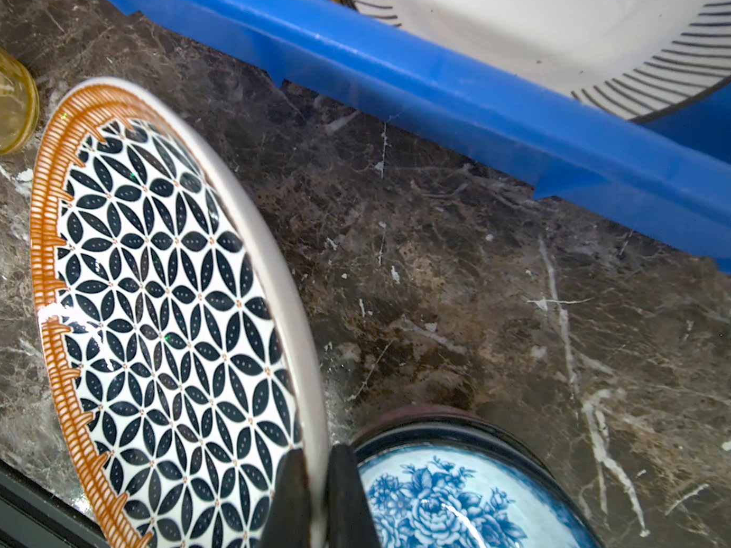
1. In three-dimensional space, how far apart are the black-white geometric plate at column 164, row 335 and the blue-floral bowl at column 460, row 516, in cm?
16.6
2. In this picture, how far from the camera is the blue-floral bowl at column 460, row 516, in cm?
18.1
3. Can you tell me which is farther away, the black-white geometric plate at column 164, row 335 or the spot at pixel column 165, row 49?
spot at pixel column 165, row 49
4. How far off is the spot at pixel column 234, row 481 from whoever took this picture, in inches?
5.9
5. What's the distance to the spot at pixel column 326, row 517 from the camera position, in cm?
7.8
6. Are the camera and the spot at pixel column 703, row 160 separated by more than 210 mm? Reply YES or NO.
NO.
